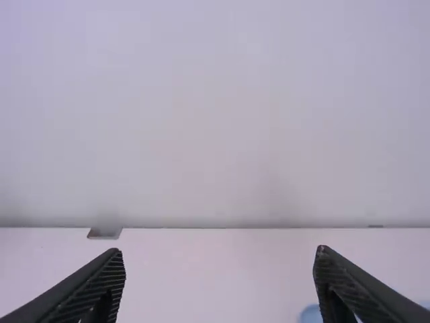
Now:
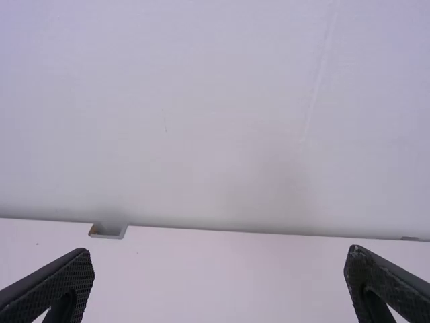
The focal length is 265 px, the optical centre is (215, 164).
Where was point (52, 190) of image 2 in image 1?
[54, 199]
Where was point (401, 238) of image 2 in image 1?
[368, 227]
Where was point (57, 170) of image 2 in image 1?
[59, 180]
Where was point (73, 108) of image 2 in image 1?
[73, 124]
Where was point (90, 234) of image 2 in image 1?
[88, 237]
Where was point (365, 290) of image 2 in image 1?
on the gripper
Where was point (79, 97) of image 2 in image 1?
[79, 114]
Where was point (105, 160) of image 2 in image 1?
[101, 168]
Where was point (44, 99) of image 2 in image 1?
[49, 118]
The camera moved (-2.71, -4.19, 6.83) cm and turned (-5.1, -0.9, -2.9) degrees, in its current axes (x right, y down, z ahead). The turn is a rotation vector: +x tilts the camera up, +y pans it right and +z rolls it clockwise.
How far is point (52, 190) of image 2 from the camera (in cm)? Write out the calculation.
Same point in image 1: (54, 199)
Lens distortion: small
Corrected for the turn = (54, 199) rotated by (5.1, 0.9, 2.9) degrees = (60, 167)
Disparity in y = 167 − 190 = -23 px
Pixels from centre = 167 − 164 = 3 px
Depth = (focal length × move down − pixels from centre × move ahead) / disparity = (265 × (-4.19) − 3 × 6.83) / (-23) = (-1110.35 − 20.49) / (-23) = -1130.84 / (-23) = 49.2 cm
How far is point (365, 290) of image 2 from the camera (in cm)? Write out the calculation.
Same point in image 1: it moves with the camera, so can't triangulate
Depth by eye ≈ 8.2 cm
